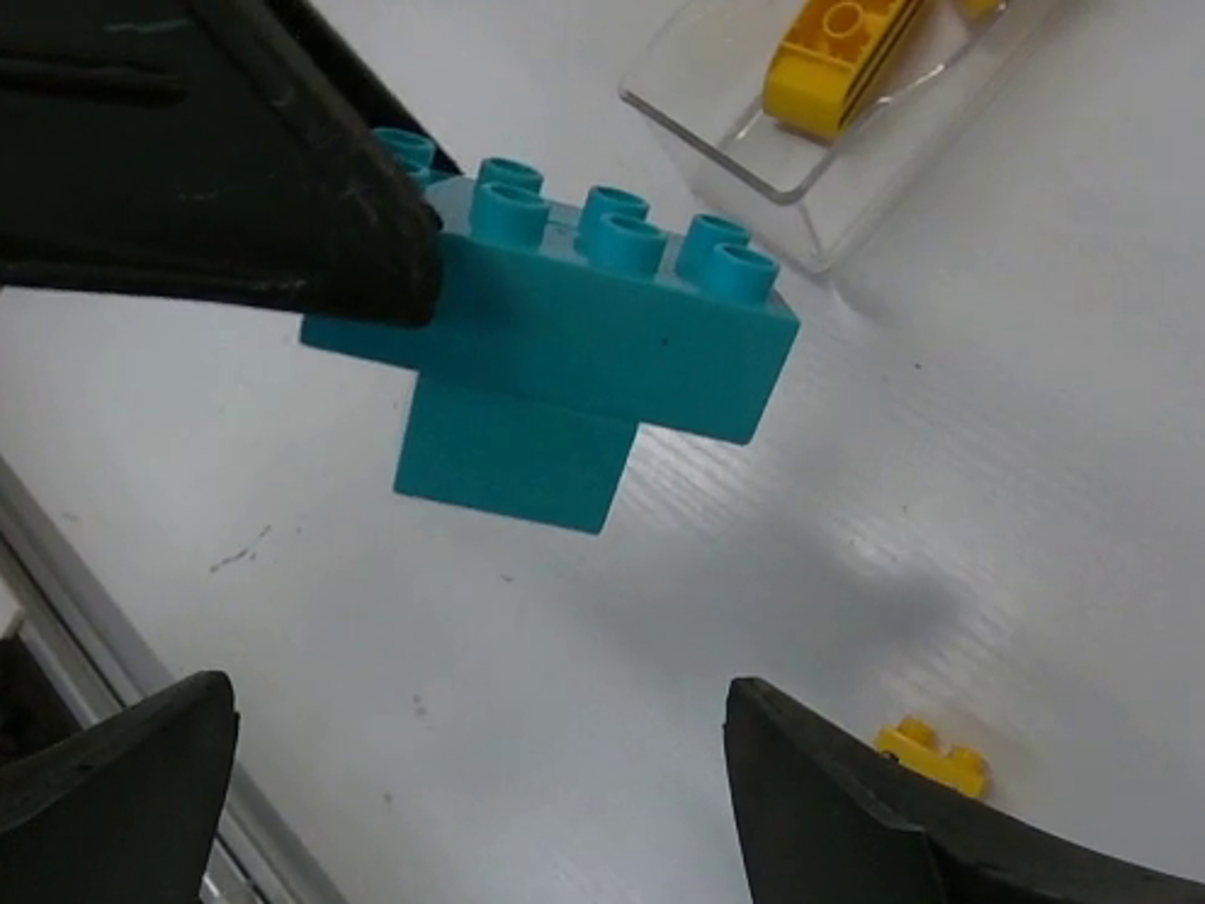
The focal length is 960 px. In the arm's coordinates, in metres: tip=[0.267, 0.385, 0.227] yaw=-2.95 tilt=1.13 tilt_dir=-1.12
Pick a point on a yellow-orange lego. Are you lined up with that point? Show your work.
Yellow-orange lego: at (909, 742)
Where the gripper would land, going straight down: (781, 738)
Error right in the image ≈ 0.044 m
Error up in the image ≈ -0.002 m
Image right, in the arm's axes = (cos(yaw), sin(yaw)) = (cos(-2.95), sin(-2.95)) = (-0.982, -0.190)
Image up, in the arm's axes = (-sin(yaw), cos(yaw)) = (0.190, -0.982)
Move = error right · image right + error up · image up = 0.044 · (-0.982, -0.190) + (-0.002) · (0.190, -0.982) = (-0.044, -0.006) m
Goal = tip + move = (0.267, 0.385) + (-0.044, -0.006) = (0.223, 0.379) m
Length of the move = √((-0.044)² + (-0.006)²) = 0.044 m
Lined up (within 0.02 m)? 0.044 ≥ 0.02, so no
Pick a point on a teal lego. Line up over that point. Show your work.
Teal lego: at (579, 314)
Where the gripper would land, going straight down: (781, 738)
Error right in the image ≈ 0.030 m, after correcting for the viewing angle (in raw pixels, the point is left of the landing spot)
Error up in the image ≈ 0.045 m
Image right, in the arm's axes = (cos(yaw), sin(yaw)) = (cos(-2.95), sin(-2.95)) = (-0.982, -0.190)
Image up, in the arm's axes = (-sin(yaw), cos(yaw)) = (0.190, -0.982)
Move = error right · image right + error up · image up = 0.030 · (-0.982, -0.190) + 0.045 · (0.190, -0.982) = (-0.021, -0.050) m
Goal = tip + move = (0.267, 0.385) + (-0.021, -0.050) = (0.246, 0.335) m
Length of the move = √((-0.021)² + (-0.050)²) = 0.054 m
Already lined up (within 0.02 m)? 0.054 ≥ 0.02, so no
